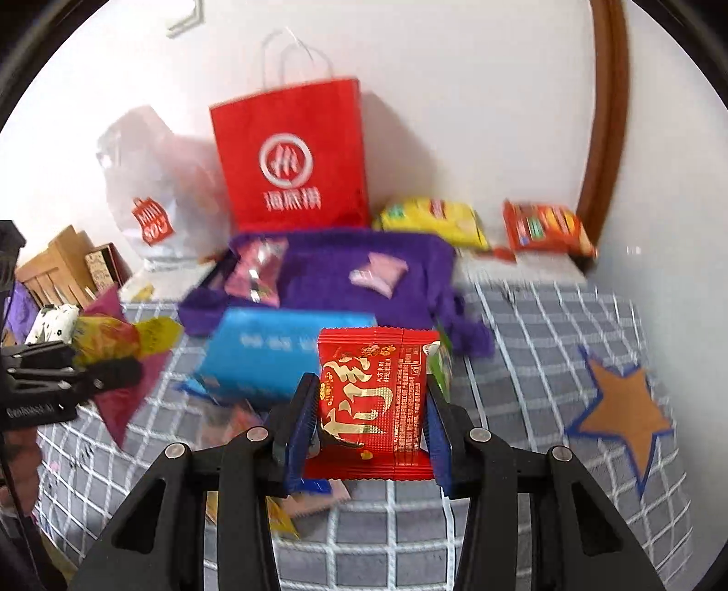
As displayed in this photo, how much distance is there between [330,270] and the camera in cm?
40.1

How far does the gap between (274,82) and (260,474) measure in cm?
54.7

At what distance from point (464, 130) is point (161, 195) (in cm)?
53.3

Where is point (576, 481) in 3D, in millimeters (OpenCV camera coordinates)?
(58, 49, 47)

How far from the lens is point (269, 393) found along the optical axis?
20.3cm

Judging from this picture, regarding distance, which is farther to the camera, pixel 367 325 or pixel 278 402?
pixel 367 325

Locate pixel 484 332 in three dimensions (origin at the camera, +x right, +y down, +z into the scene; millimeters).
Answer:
(126, 38, 276)

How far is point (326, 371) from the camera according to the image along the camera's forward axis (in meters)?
0.11

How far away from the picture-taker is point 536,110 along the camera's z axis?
0.37 m

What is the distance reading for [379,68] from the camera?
1.182 feet

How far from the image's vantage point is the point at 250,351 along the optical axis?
223 millimetres

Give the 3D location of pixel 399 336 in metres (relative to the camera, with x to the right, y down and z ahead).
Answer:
(0.015, 0.017, 0.119)

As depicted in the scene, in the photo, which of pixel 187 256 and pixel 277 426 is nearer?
pixel 277 426

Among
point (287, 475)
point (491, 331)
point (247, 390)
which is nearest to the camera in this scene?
point (287, 475)

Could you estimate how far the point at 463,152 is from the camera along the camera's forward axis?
44.9 cm

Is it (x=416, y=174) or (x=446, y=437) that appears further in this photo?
(x=416, y=174)

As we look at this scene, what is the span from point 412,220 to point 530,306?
225mm

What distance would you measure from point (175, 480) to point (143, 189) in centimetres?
49.5

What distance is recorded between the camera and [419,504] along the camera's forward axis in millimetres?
168

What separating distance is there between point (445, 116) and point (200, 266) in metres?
0.51

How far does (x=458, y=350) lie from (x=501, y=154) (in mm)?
395

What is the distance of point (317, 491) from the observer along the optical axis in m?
0.17

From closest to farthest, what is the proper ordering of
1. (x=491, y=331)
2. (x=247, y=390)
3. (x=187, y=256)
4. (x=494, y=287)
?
(x=247, y=390) < (x=491, y=331) < (x=494, y=287) < (x=187, y=256)
